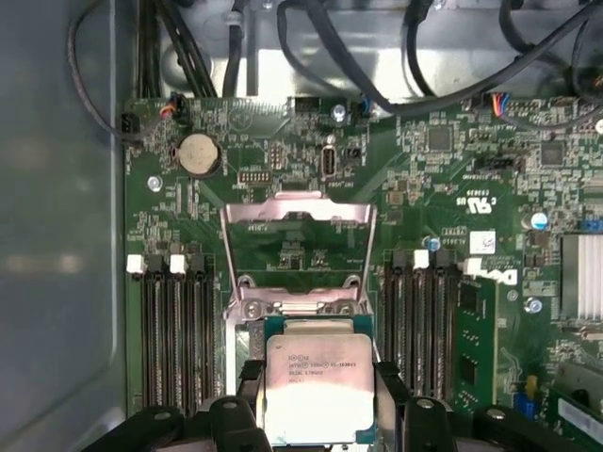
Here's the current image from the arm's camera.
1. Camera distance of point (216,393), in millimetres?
193
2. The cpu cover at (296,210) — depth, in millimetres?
190
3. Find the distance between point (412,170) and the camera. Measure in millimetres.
192
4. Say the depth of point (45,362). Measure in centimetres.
13.7
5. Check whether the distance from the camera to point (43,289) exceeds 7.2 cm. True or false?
True
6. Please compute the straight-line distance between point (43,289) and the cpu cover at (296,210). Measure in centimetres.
11.2
